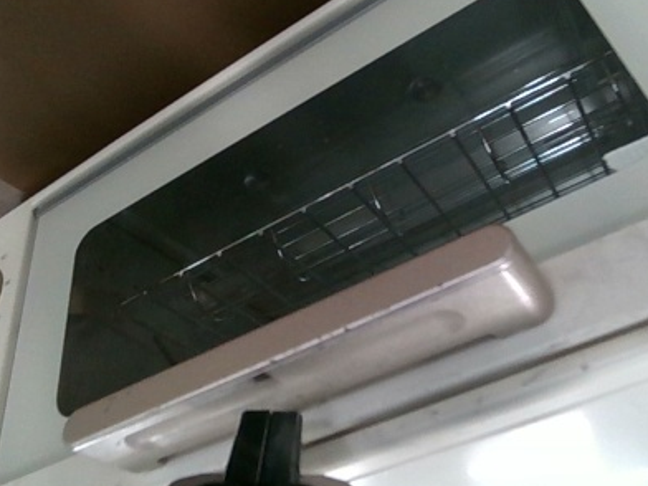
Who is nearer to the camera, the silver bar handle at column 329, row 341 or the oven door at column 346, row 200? silver bar handle
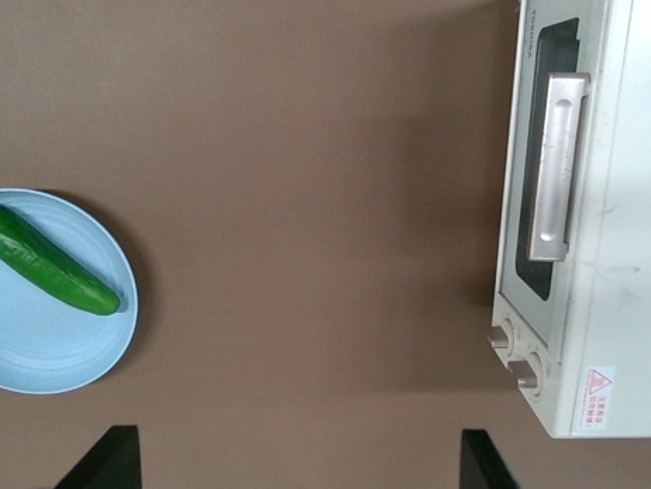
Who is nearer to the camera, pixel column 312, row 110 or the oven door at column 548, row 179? oven door at column 548, row 179
